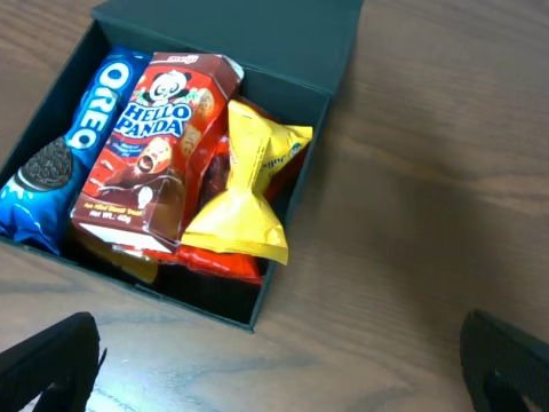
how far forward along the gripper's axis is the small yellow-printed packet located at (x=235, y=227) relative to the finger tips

123 millimeters

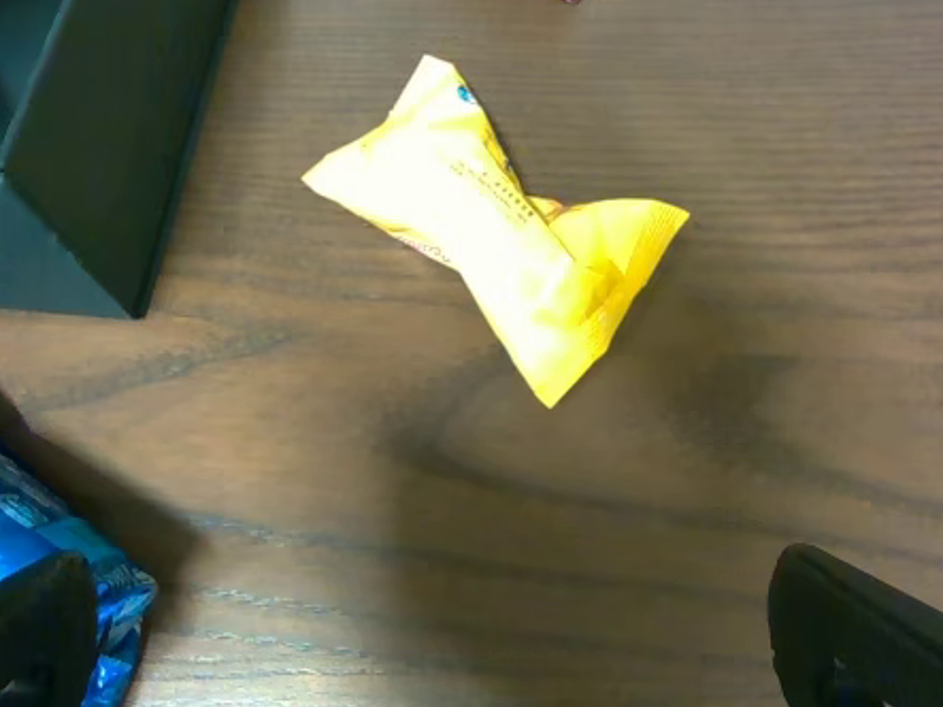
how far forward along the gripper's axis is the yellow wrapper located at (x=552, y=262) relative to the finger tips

107 millimeters

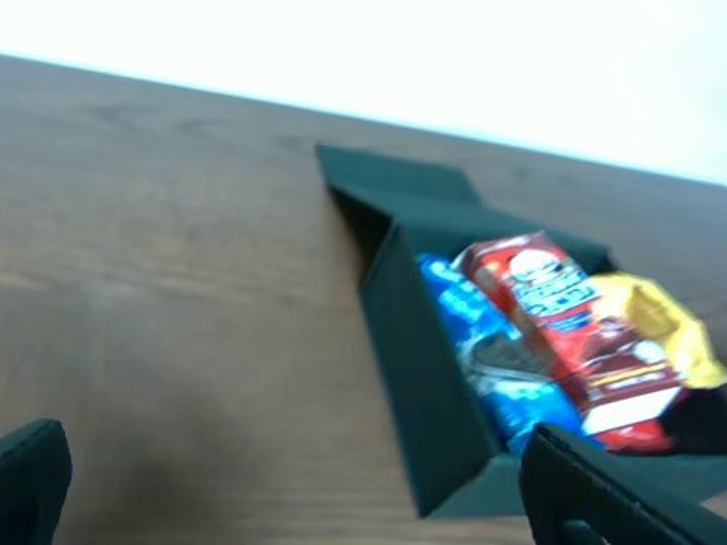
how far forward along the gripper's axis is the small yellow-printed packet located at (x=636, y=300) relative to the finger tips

218 millimeters

